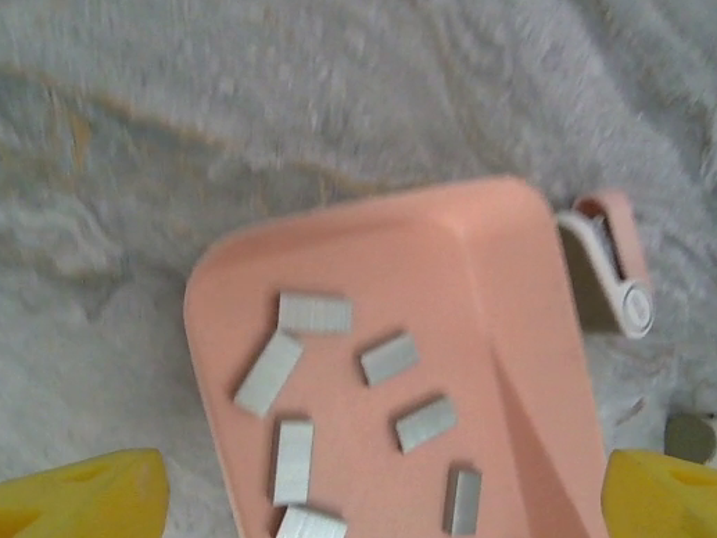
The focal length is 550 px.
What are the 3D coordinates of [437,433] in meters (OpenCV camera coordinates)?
(0.031, 0.064, 0.211)

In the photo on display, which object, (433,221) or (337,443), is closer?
(337,443)

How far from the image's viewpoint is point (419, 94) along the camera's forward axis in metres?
0.224

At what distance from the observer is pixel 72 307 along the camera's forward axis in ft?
0.534

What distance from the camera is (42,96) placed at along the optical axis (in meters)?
0.163

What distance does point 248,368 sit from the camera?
0.183 m

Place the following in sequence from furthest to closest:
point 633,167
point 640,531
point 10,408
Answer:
point 633,167 → point 10,408 → point 640,531

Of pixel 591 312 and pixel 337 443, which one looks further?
pixel 591 312

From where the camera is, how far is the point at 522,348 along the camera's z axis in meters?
0.219

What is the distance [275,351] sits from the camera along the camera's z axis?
0.600 feet

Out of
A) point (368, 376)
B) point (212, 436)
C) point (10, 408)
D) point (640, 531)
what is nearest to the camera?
point (640, 531)

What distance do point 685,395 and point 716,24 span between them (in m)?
0.228

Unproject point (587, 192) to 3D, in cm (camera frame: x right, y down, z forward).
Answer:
(11.3, -3.8, 26.5)

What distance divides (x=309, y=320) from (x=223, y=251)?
3.8 cm

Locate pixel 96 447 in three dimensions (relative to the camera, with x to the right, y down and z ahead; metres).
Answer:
(-0.078, 0.053, 0.163)

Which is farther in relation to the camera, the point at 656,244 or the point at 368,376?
the point at 656,244

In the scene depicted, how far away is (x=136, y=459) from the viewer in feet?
0.277

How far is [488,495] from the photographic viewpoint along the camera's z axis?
224 mm

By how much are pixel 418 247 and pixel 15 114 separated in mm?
140

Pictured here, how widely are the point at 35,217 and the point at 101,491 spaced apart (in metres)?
0.113

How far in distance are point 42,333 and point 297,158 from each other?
0.323 feet

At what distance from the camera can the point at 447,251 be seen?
0.223 meters

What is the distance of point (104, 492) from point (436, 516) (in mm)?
166
